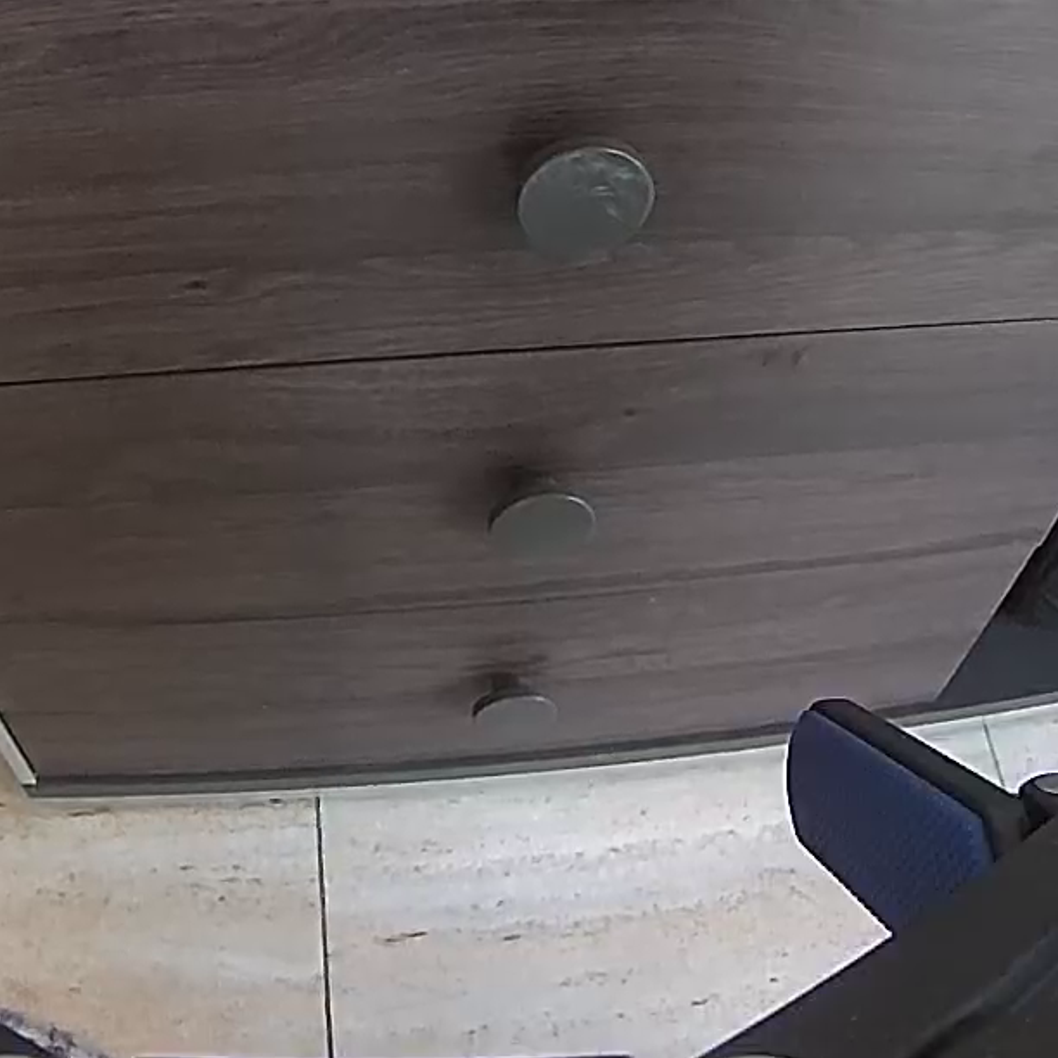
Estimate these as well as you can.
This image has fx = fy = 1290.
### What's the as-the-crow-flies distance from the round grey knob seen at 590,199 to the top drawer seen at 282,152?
0.100 metres

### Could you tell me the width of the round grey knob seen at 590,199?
0.045 metres

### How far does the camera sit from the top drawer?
0.406 metres

